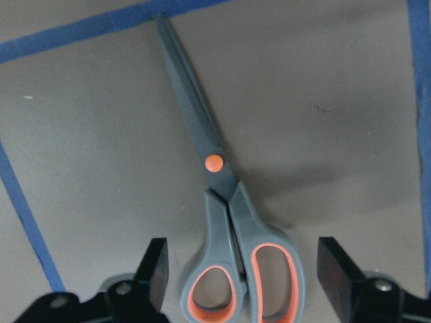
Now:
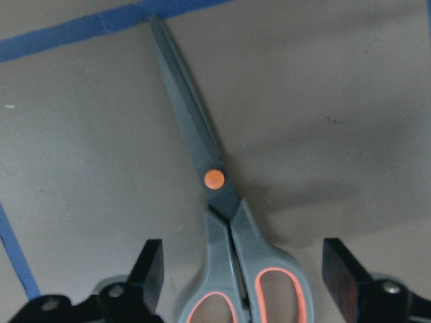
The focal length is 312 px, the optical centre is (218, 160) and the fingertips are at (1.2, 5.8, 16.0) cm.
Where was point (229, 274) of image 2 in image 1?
[228, 250]
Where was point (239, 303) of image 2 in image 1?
[237, 276]
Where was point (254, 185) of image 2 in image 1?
[251, 169]
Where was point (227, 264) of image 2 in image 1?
[226, 240]
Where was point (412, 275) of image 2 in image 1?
[397, 251]
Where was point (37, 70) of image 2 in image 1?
[53, 64]
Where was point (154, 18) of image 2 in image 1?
[159, 17]
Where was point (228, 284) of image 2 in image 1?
[227, 259]
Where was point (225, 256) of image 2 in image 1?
[224, 233]
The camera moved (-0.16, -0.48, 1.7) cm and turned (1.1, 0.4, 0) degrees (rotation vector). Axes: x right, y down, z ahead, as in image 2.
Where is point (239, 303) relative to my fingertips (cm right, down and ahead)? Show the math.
In image 1: (237, 276)
Lens distortion: small
Corrected for the turn = (237, 276) rotated by (-1.1, -0.4, 0) degrees = (235, 283)
Shift in y = 283 − 303 = -20 px
Pixels from centre = 283 − 160 = 123 px
Depth = (focal length × move down − pixels from centre × move ahead) ÷ shift = (312 × (-0.48) − 123 × 1.7) ÷ (-20) = (-149.76 − 209.1) ÷ (-20) = -358.86 ÷ (-20) = 17.9 cm
Right of the camera = (x − centre x) × depth ÷ focal length = (239 − 218) × 17.9 ÷ 312 = 1.2 cm
Down from the camera = (y − centre y) × depth ÷ focal length = (303 − 160) × 17.9 ÷ 312 = 8.2 cm
From the fingertips = (right, down, depth) − fingertips = (1.2, 8.2, 17.9) − (1.2, 5.8, 16.0) = (0.0, 2.4, 1.9) cm
Between the fingers? no
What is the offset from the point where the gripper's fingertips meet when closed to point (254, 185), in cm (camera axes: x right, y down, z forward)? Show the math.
In image 1: (251, 169)
Lens distortion: small
Corrected for the turn = (251, 169) rotated by (-1.1, -0.4, 0) degrees = (249, 175)
Shift in y = 175 − 185 = -10 px
Pixels from centre = 175 − 160 = 15 px
Depth = (focal length × move down − pixels from centre × move ahead) ÷ shift = (312 × (-0.48) − 15 × 1.7) ÷ (-10) = (-149.76 − 25.5) ÷ (-10) = -175.26 ÷ (-10) = 17.5 cm
Right of the camera = (x − centre x) × depth ÷ focal length = (254 − 218) × 17.5 ÷ 312 = 2.0 cm
Down from the camera = (y − centre y) × depth ÷ focal length = (185 − 160) × 17.5 ÷ 312 = 1.4 cm
From the fingertips = (right, down, depth) − fingertips = (2.0, 1.4, 17.5) − (1.2, 5.8, 16.0) = (0.8, -4.4, 1.5) cm
Between the fingers? no
